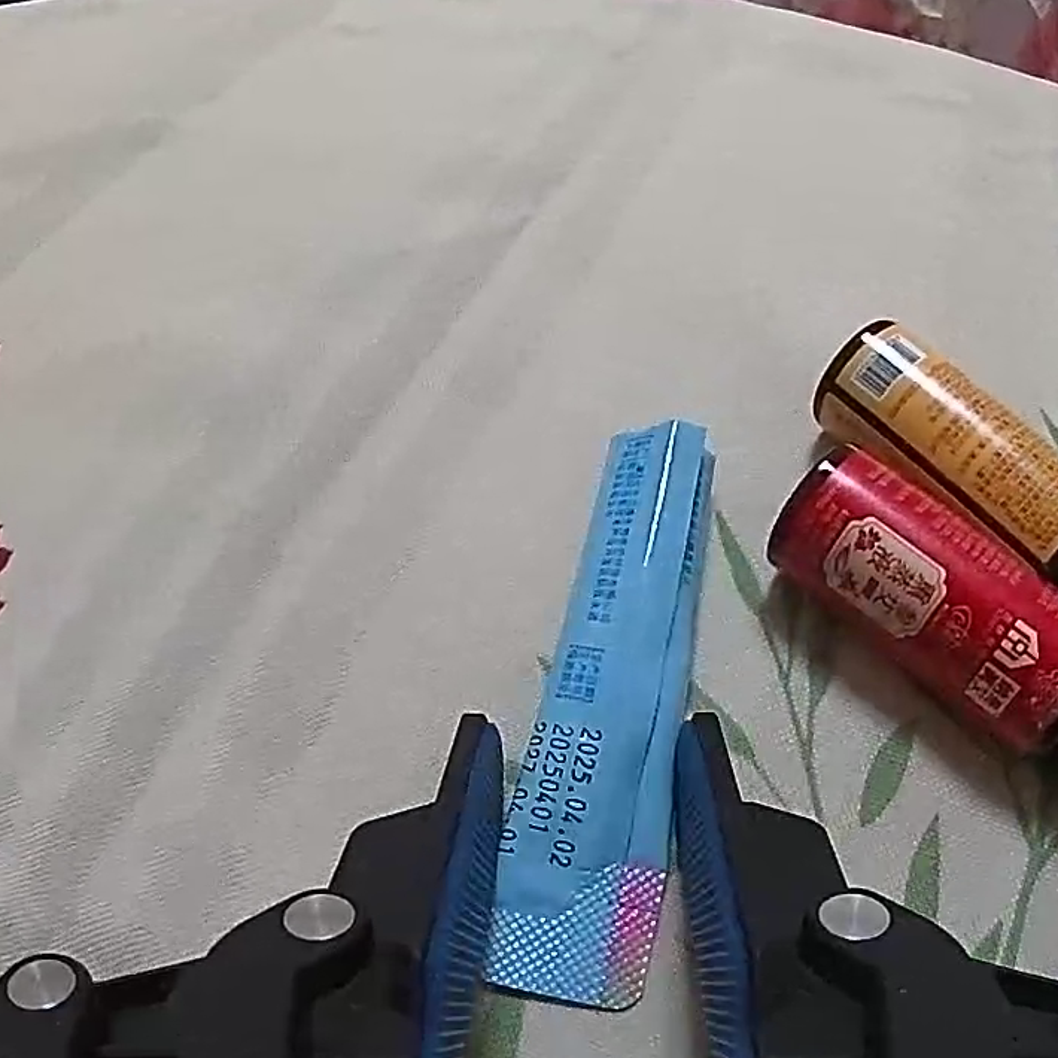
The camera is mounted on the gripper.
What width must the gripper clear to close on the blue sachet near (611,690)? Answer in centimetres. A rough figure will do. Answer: 2 centimetres
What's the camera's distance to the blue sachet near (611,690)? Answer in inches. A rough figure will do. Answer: 5 inches
